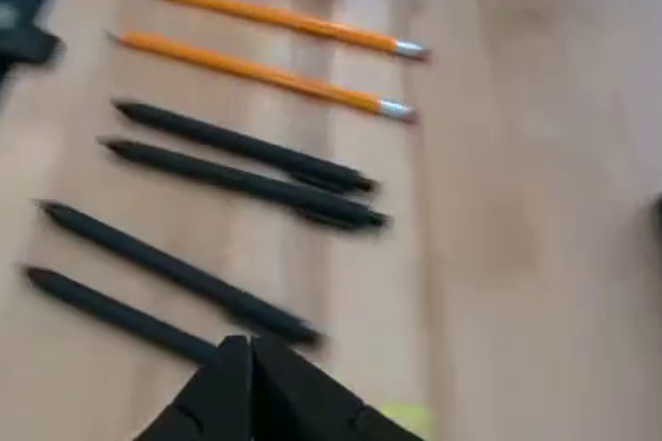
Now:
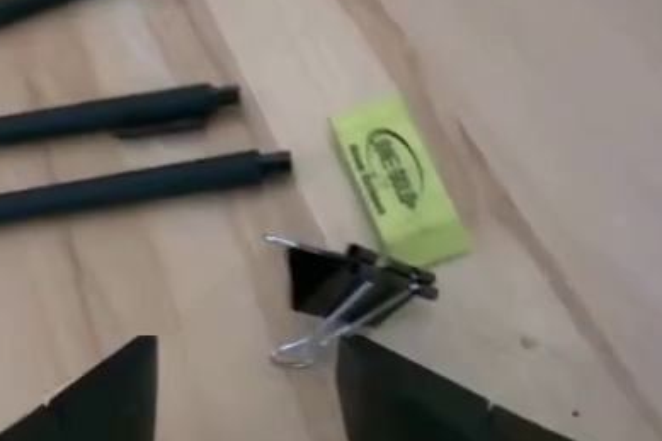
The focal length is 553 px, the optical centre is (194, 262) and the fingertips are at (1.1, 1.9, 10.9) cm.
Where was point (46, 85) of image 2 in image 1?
[189, 240]
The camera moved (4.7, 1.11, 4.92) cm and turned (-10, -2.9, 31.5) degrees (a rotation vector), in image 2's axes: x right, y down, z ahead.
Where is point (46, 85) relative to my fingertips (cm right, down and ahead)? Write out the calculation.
In image 1: (189, 240)
Lens distortion: small
With the camera's turn undone = (189, 240) rotated by (10, 2.9, -31.5) degrees = (179, 145)
Parallax in x = 179 - 46 = 133 px
Pixels from centre = 179 - 194 = -15 px
Depth = (focal length * move right - pixels from centre * move ahead) / parallax = (553 * 4.7 - (-15) * 4.92) / 133 = (2599.1 - (-73.8)) / 133 = 2672.9 / 133 = 20.1 cm
Right of the camera = (x - centre x) * depth / focal length = (46 - 194) * 20.1 / 553 = -5.4 cm
Down from the camera = (y - centre y) * depth / focal length = (85 - 262) * 20.1 / 553 = -6.4 cm
Offset = (right, down, depth) - fingertips = (-5.4, -6.4, 20.1) - (1.1, 1.9, 10.9) = (-6.5, -8.3, 9.2) cm
Is that point where the fingertips would close? no
